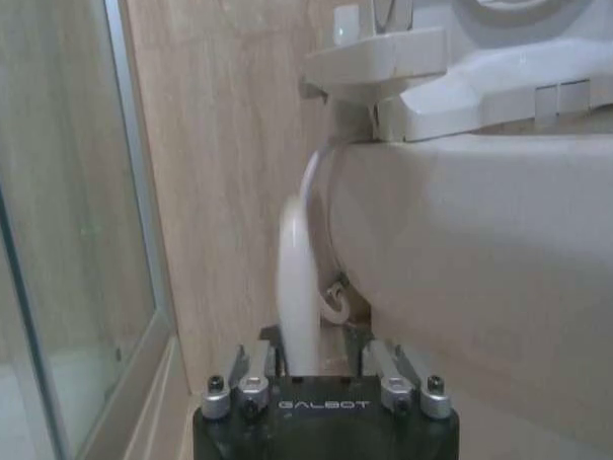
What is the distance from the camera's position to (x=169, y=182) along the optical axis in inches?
26.30

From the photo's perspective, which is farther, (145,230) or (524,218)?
(145,230)

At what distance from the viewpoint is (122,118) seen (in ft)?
2.08

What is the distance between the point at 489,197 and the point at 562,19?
343 millimetres

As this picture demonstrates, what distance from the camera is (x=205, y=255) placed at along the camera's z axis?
2.331ft

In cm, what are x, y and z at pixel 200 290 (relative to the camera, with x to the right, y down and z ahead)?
(-23.4, 10.0, 71.9)

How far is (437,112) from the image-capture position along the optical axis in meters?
0.37

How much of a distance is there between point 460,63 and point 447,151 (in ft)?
0.61

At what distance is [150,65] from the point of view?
2.111 feet

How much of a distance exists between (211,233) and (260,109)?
0.22m

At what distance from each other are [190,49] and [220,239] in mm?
296

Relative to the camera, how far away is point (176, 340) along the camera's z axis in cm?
71.3

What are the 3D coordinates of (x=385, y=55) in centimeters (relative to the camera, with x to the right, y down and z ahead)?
(5.7, -9.4, 23.9)

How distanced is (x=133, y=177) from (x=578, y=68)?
2.394ft

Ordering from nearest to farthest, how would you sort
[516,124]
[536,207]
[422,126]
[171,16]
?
1. [536,207]
2. [422,126]
3. [516,124]
4. [171,16]

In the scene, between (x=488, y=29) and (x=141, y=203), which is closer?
(x=488, y=29)

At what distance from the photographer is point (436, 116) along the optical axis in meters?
0.37

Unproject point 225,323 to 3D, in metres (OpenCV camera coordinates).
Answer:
(-0.185, 0.161, 0.747)

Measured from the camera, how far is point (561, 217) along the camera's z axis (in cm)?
22.1

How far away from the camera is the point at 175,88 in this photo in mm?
659

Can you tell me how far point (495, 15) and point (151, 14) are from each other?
59.3 centimetres

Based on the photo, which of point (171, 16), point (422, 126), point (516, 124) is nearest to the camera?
point (422, 126)

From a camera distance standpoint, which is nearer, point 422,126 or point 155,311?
point 422,126
